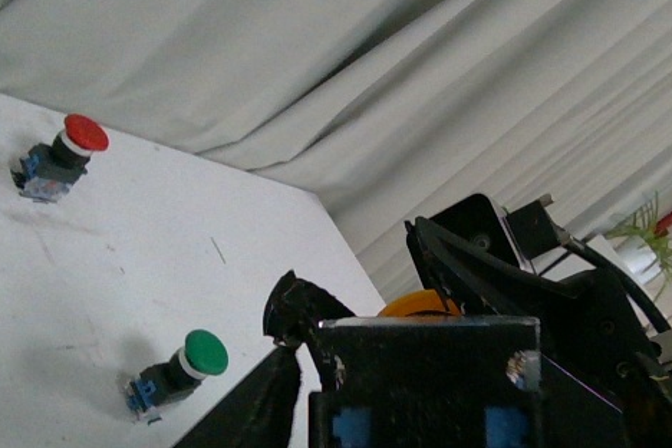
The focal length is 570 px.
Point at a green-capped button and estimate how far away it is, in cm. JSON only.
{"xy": [204, 349], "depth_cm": 42.4}
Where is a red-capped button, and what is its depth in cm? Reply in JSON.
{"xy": [82, 129], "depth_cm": 46.3}
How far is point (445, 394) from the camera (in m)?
0.086
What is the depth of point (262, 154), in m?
0.810
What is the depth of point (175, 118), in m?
0.659
